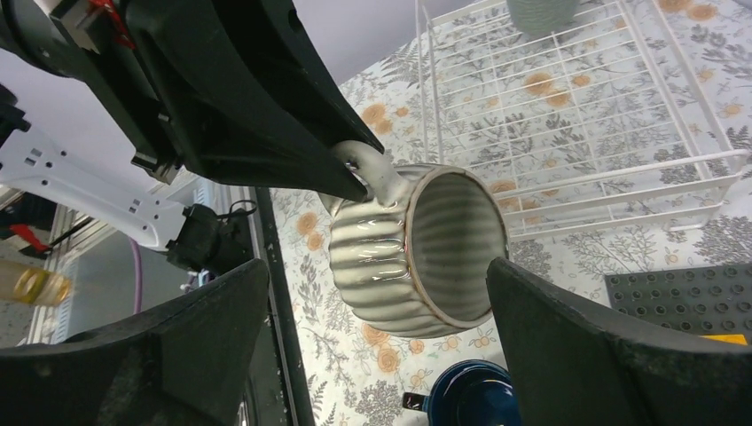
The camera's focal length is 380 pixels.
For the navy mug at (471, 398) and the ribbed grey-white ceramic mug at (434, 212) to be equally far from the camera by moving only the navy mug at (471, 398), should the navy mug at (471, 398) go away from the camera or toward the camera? Toward the camera
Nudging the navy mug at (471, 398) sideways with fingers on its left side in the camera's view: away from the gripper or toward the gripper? Away from the gripper
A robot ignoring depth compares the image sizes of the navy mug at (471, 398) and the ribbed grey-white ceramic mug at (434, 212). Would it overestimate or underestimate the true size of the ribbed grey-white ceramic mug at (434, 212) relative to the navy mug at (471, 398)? Overestimate
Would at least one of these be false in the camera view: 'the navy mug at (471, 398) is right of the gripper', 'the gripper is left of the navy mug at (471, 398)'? No
